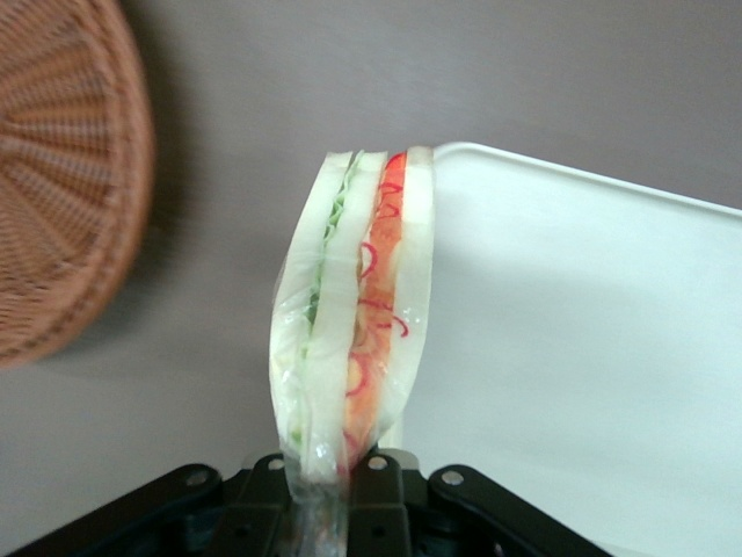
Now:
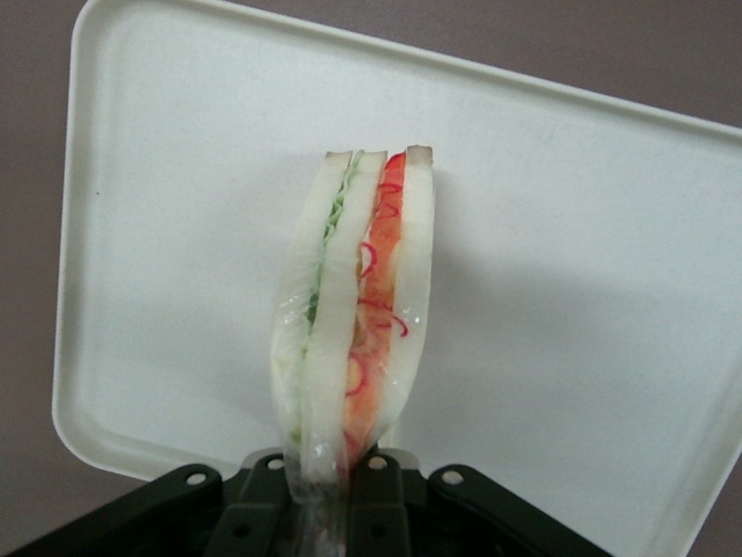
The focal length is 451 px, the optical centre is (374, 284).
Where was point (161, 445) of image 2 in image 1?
hidden
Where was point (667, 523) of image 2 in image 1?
out of view
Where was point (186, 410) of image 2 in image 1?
hidden
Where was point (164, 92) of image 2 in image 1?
[465, 219]
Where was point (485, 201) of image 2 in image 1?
[723, 307]
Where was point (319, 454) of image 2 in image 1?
moved
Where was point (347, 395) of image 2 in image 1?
moved
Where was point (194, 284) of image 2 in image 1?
[466, 368]
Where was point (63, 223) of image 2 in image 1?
hidden
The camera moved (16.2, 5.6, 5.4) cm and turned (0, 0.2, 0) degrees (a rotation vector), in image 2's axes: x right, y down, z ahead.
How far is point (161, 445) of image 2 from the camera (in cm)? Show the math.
Same point in image 1: hidden, so can't triangulate
Estimated depth ≈ 27.7 cm
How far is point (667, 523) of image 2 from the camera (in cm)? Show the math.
Same point in image 1: out of view, so can't triangulate
Estimated depth ≈ 26.4 cm
